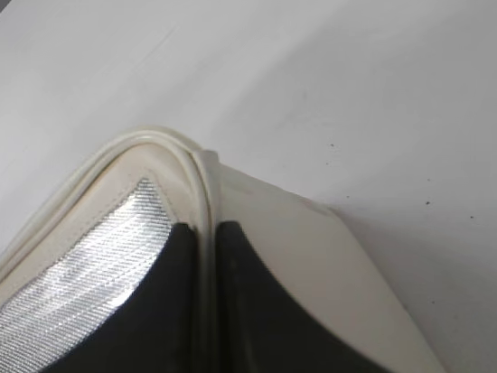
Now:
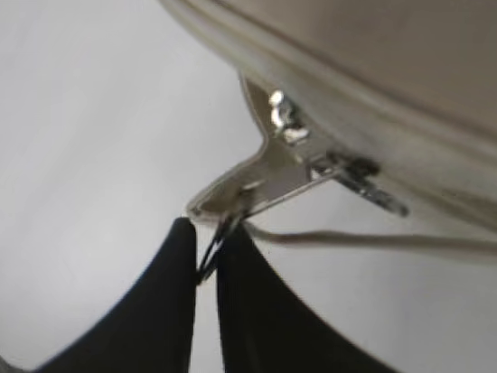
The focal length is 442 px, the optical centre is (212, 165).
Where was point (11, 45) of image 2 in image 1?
[76, 129]
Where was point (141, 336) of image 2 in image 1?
on the gripper
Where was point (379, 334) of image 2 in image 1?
out of view
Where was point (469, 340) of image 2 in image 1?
out of view
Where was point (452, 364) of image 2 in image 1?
out of view
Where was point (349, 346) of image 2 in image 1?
on the gripper
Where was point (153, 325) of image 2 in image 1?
on the gripper
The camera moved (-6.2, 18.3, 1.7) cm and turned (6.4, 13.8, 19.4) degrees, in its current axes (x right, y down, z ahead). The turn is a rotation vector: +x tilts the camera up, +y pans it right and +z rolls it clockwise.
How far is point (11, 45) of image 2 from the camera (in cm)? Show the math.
In image 1: (76, 129)
Lens distortion: small
Corrected for the turn = (76, 129) rotated by (-6.4, -13.8, -19.4) degrees = (-47, 249)
Shift in y = 249 − 45 = 204 px
Pixels from centre = 249 − 165 = 84 px
Depth = (focal length × move down − pixels from centre × move ahead) ÷ shift = (442 × 18.3 − 84 × 1.7) ÷ 204 = (8088.6 − 142.8) ÷ 204 = 7945.8 ÷ 204 = 39.0 cm
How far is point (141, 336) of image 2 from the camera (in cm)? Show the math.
In image 1: it moves with the camera, so can't triangulate
Depth by eye ≈ 7.0 cm
